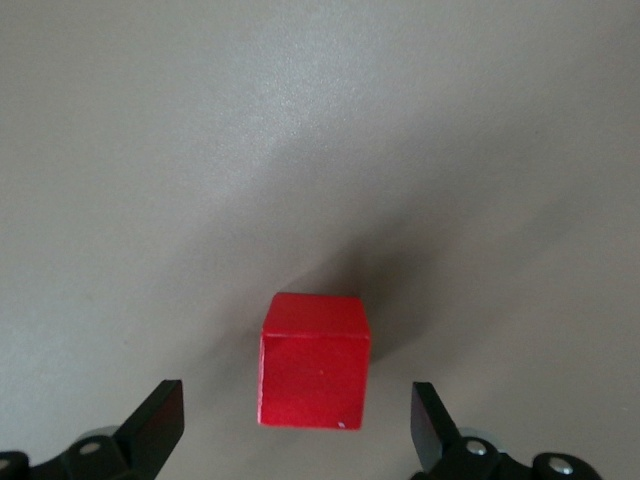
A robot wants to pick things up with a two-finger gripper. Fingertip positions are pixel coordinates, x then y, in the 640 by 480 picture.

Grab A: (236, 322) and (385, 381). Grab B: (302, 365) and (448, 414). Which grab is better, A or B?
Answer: A

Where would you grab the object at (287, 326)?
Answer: [[244, 347], [380, 351]]

